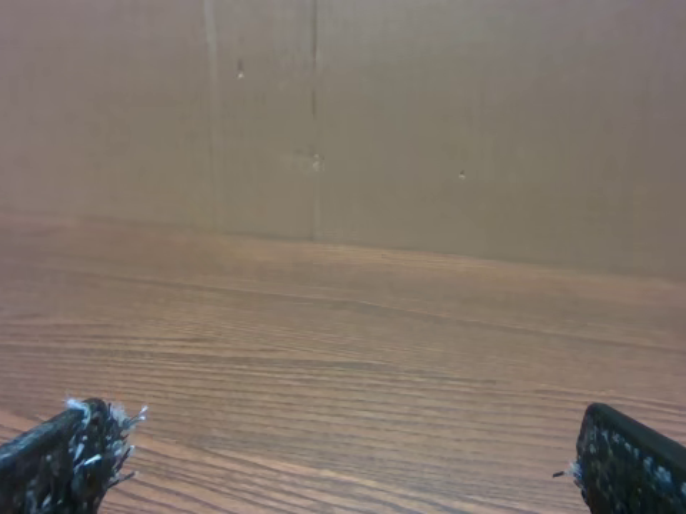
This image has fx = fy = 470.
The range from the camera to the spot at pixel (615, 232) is 22.4 inches.
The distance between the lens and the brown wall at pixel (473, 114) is 21.8 inches.
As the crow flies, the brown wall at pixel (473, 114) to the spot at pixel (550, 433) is 14.6 inches.
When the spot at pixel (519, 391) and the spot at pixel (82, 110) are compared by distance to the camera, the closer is the spot at pixel (519, 391).
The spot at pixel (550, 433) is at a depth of 13.3 inches.
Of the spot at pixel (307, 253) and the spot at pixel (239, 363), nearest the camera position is the spot at pixel (239, 363).
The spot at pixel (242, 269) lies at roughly 22.7 inches from the camera.
